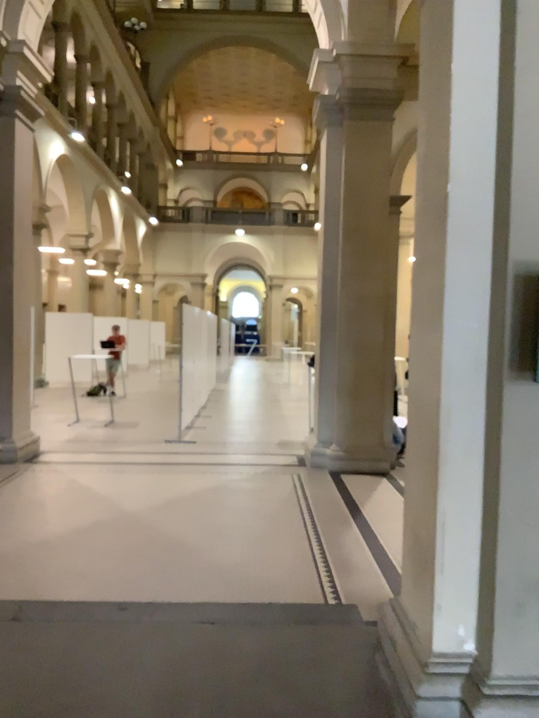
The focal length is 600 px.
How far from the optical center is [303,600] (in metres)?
3.48

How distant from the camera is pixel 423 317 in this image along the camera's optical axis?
2.65 m

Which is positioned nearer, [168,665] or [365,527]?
[168,665]

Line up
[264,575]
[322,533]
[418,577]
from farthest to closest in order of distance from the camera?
[322,533], [264,575], [418,577]

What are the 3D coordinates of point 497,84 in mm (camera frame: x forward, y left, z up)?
(2293, -866, 1013)

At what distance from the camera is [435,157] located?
2551mm

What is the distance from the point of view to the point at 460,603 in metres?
2.42

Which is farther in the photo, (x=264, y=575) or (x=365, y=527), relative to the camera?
(x=365, y=527)

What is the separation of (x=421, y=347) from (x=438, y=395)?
0.36 metres

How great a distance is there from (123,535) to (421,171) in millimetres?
3248

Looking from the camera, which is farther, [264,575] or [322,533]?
[322,533]

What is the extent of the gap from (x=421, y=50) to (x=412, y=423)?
1.79m

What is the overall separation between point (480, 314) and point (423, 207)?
2.15 ft

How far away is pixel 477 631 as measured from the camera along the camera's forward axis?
2.34 m

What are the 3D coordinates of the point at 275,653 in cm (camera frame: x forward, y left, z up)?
(292, -3, -146)

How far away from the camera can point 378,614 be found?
132 inches

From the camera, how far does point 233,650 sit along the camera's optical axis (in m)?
2.93

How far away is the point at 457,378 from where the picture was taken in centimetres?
238

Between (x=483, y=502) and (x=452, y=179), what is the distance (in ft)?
4.15

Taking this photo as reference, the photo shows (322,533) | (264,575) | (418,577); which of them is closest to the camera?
(418,577)

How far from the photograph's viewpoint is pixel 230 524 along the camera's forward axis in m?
4.78

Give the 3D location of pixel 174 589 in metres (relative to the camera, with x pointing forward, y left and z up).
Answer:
(3.57, 0.56, -1.41)

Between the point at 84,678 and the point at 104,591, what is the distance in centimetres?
84
